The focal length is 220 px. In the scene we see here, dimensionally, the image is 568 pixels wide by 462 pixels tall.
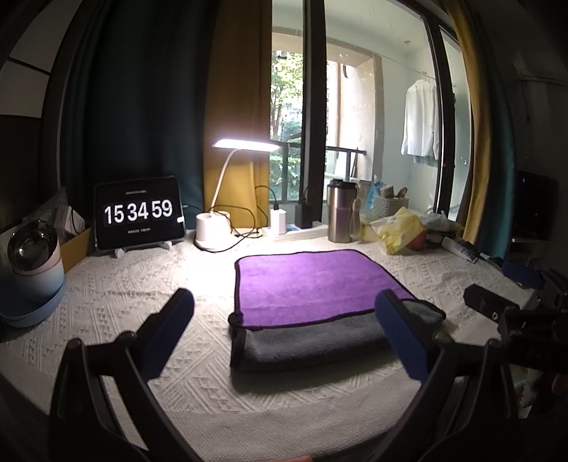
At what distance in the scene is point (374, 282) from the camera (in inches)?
14.61

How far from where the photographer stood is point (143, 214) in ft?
1.554

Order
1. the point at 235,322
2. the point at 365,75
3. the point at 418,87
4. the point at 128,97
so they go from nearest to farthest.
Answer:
the point at 235,322 → the point at 128,97 → the point at 418,87 → the point at 365,75

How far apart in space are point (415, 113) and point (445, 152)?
97.5cm

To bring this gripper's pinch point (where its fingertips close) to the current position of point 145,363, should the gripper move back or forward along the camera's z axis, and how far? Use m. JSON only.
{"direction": "back", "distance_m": 0.072}

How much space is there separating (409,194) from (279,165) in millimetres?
1677

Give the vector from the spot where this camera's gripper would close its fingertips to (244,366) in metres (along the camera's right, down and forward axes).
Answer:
(-0.038, 0.104, 0.058)

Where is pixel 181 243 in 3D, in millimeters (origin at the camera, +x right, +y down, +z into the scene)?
(-258, 35, 521)

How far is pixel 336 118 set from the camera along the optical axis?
2.712 meters

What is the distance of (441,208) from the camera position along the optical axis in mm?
992

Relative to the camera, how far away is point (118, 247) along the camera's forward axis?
0.423 meters

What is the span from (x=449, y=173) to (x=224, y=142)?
47.34 inches

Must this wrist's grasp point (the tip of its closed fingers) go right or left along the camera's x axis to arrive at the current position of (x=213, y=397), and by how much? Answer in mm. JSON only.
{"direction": "left", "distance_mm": 66}

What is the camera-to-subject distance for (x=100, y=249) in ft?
1.282

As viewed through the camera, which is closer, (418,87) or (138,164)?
(138,164)

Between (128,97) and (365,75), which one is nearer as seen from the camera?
(128,97)

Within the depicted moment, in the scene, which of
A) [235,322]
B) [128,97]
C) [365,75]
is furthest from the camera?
[365,75]

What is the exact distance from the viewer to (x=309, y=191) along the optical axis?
0.758m

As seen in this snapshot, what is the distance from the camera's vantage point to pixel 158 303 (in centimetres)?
29.0

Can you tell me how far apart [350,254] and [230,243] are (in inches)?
11.52

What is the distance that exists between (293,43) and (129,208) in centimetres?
219.7

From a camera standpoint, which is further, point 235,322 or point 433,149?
point 433,149

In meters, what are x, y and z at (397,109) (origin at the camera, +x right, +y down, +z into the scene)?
(1.367, -1.416, 2.014)

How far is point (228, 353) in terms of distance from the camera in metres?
0.220

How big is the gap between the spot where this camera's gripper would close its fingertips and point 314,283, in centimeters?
25.7

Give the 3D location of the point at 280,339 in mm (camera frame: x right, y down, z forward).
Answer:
(-2, 127, 231)

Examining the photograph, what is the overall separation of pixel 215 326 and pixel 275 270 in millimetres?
179
